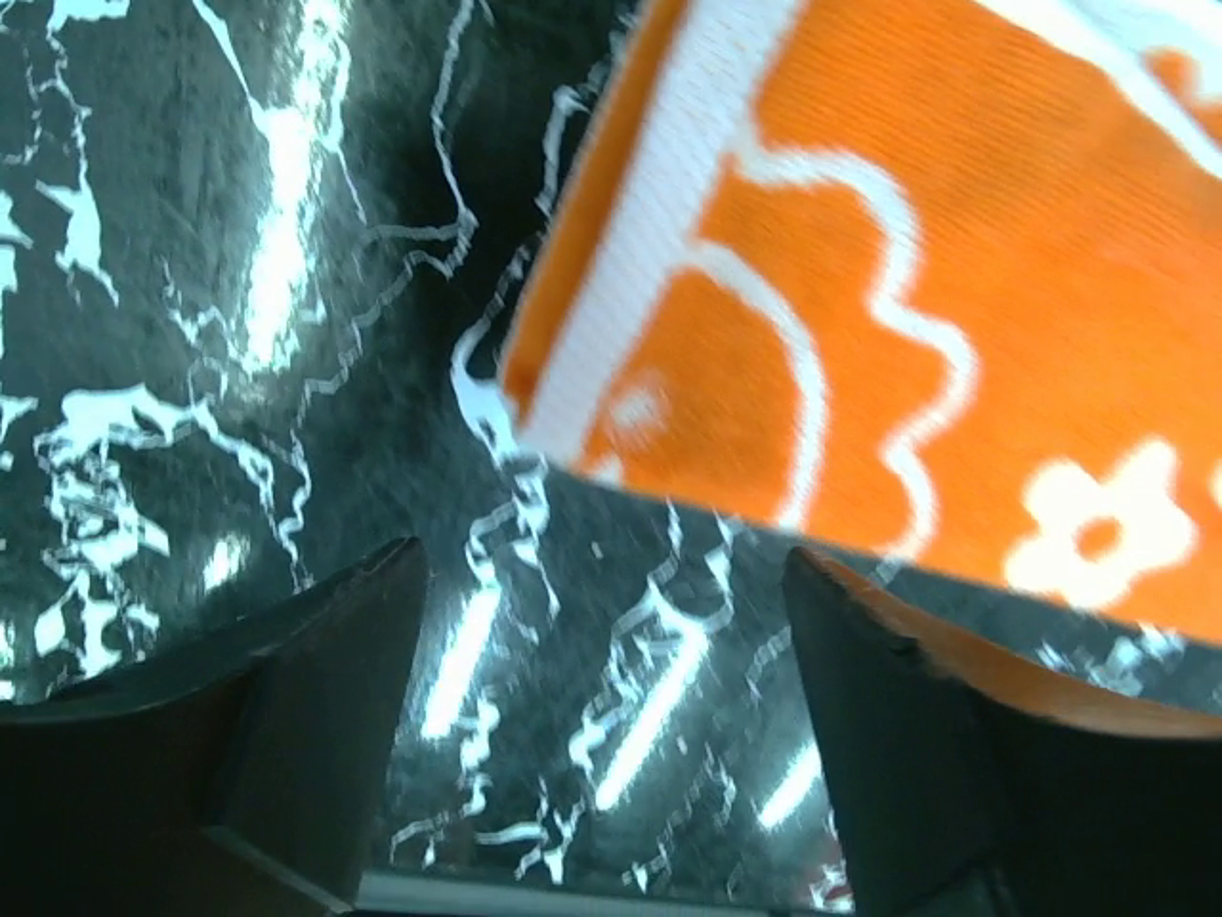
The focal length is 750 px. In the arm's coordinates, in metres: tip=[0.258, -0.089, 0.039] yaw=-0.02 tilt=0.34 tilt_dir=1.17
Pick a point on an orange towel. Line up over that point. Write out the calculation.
Orange towel: at (875, 291)
Going straight down, the gripper lands at: (587, 473)
Gap right in the picture: about 0.057 m
Gap up in the picture: about 0.047 m
Picture right, in the arm's axes = (cos(yaw), sin(yaw)) = (cos(-0.02), sin(-0.02)) = (1.000, -0.020)
Picture up, in the arm's axes = (-sin(yaw), cos(yaw)) = (0.020, 1.000)
Move = gap right * picture right + gap up * picture up = 0.057 * (1.000, -0.020) + 0.047 * (0.020, 1.000) = (0.058, 0.046) m
New position = tip + move = (0.258, -0.089) + (0.058, 0.046) = (0.316, -0.043) m
Length of the move = sqrt(0.058^2 + 0.046^2) = 0.074 m
Lined up to begin with (within 0.02 m)? 0.074 >= 0.02, so no
